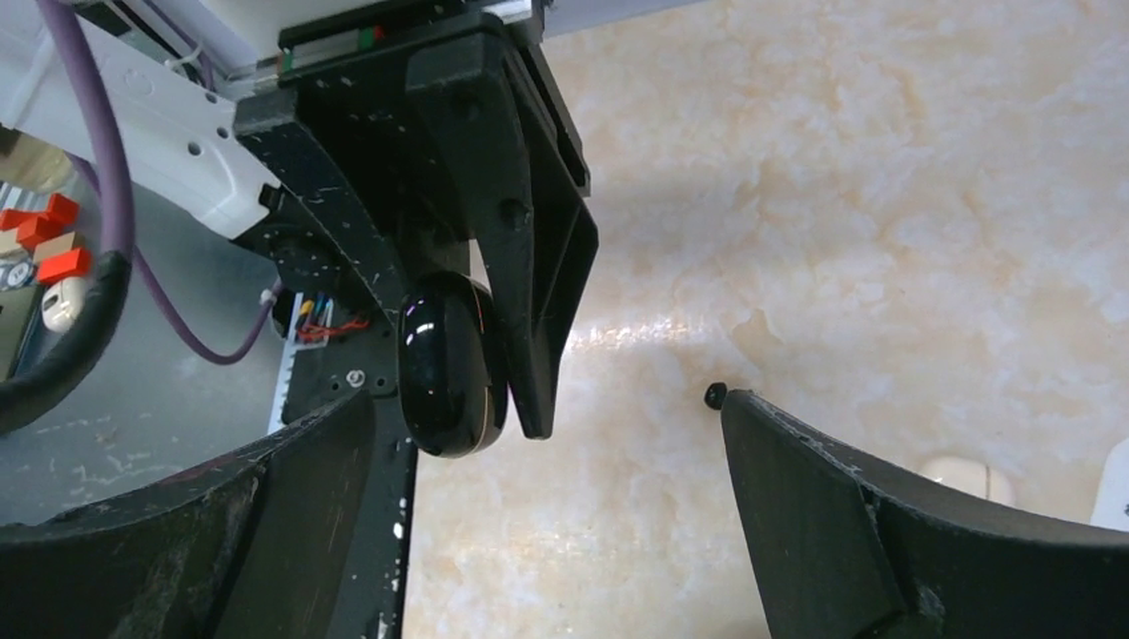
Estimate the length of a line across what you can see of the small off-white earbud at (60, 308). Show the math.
Physical size ≈ 5.3 cm
Edges: (56, 332), (67, 279)
Size in pixels = √((67 − 56)² + (332 − 279)²) = 54 px
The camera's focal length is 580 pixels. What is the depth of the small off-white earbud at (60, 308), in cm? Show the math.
Depth = focal length × physical size / size in pixels = 580 × 5.3 / 54 = 56.9 cm
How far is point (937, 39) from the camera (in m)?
0.435
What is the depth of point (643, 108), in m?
0.485
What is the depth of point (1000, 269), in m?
0.360
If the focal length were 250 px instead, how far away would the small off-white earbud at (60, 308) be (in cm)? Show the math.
Depth = focal length × physical size / size in pixels = 250 × 5.3 / 54 = 24.5 cm
